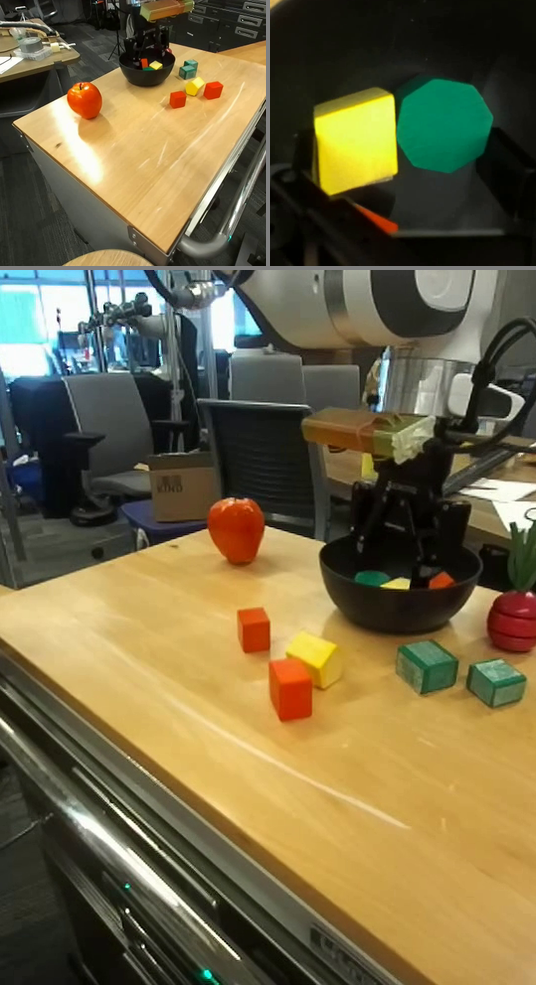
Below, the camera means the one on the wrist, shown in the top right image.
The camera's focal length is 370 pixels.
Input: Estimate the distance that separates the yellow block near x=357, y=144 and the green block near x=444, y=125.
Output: 0.037 meters
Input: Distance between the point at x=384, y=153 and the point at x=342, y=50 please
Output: 0.050 meters
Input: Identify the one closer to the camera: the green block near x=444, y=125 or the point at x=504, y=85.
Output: The green block near x=444, y=125
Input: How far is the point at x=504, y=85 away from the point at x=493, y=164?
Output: 0.044 meters
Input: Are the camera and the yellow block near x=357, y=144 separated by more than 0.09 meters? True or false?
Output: True
